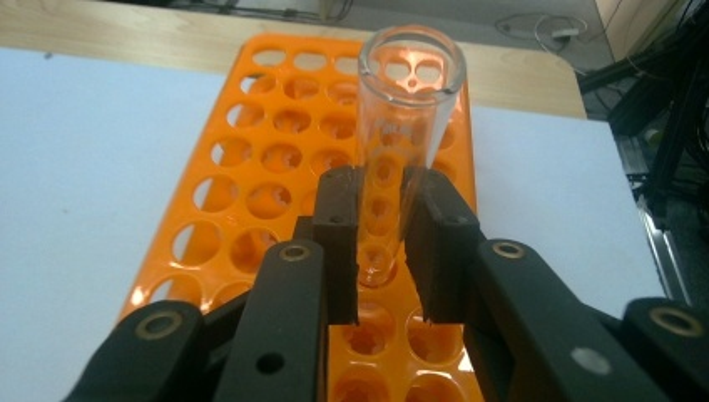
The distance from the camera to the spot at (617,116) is 1.16m.
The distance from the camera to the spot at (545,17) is 1.53m.
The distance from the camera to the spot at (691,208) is 1.07m.
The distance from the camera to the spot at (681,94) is 0.97m.
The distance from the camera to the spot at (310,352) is 0.05m.
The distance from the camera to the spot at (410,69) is 0.07m.
